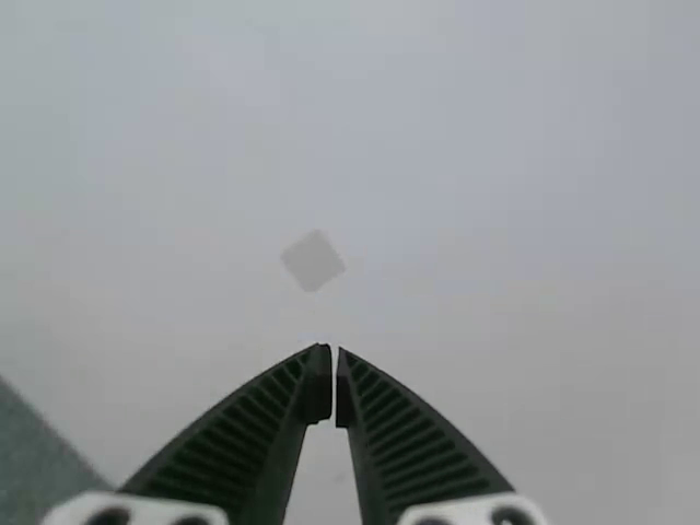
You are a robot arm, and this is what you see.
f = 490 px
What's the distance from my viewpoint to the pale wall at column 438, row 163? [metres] 0.523 m
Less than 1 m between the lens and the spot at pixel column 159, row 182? yep
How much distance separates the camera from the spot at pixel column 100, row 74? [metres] 0.513 m
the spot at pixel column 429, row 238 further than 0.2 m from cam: yep
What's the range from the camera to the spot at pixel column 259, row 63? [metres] 0.510 m
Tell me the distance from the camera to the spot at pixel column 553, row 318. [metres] 0.539 m
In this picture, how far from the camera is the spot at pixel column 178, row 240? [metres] 0.546 m
